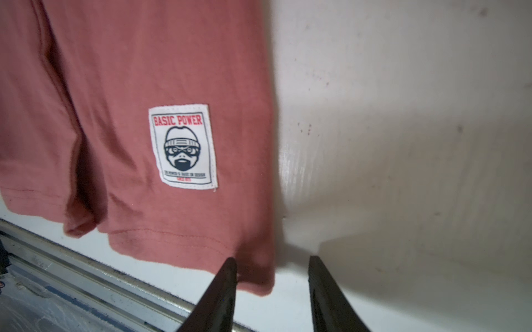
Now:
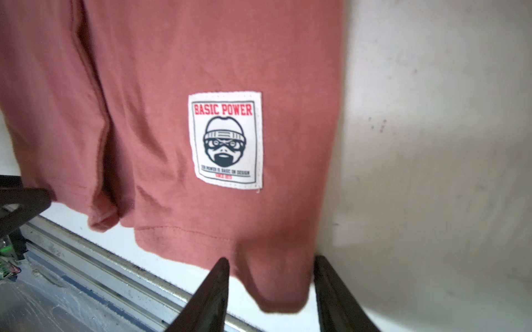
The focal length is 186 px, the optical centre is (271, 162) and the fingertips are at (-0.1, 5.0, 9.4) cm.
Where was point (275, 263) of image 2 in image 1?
[240, 254]
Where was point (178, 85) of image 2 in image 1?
[139, 100]
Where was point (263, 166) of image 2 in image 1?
[216, 168]
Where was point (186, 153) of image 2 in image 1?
[151, 161]
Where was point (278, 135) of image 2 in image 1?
[225, 140]
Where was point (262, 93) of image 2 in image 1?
[208, 105]
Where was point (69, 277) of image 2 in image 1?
[52, 287]
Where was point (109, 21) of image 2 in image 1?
[75, 45]
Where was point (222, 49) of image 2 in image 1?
[172, 69]
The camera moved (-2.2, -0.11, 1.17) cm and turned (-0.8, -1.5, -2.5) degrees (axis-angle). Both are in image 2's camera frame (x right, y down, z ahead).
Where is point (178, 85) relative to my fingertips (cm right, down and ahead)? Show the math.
In image 1: (139, 100)
Lens distortion: small
Without the rotation = (139, 100) rotated by (0.8, 1.5, 2.5) degrees = (148, 93)
Shift in x = 148 - 178 = -30 px
Pixels from centre = 148 - 271 = -123 px
Depth = (focal length * move right - pixels from centre * move ahead) / shift = (186 * (-2.2) - (-123) * 1.17) / (-30) = (-409.2 - (-143.91)) / (-30) = -265.29 / (-30) = 8.8 cm
Right of the camera ≈ -4.5 cm
Down from the camera ≈ -3.4 cm
Offset = (right, down, depth) - fingertips = (-4.5, -3.4, 8.8) - (-0.1, 5.0, 9.4) = (-4.4, -8.4, -0.6) cm
Between the fingers? no
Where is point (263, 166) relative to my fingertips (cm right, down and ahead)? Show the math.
In image 1: (216, 168)
Lens distortion: small
Without the rotation = (216, 168) rotated by (0.8, 1.5, 2.5) degrees = (221, 163)
Shift in x = 221 - 263 = -42 px
Pixels from centre = 221 - 271 = -50 px
Depth = (focal length * move right - pixels from centre * move ahead) / shift = (186 * (-2.2) - (-50) * 1.17) / (-42) = (-409.2 - (-58.5)) / (-42) = -350.7 / (-42) = 8.3 cm
Right of the camera = (x - centre x) * depth / focal length = (263 - 271) * 8.3 / 186 = -0.4 cm
Down from the camera = (y - centre y) * depth / focal length = (166 - 162) * 8.3 / 186 = 0.2 cm
Offset = (right, down, depth) - fingertips = (-0.4, 0.2, 8.3) - (-0.1, 5.0, 9.4) = (-0.3, -4.8, -1.1) cm
Between the fingers? no
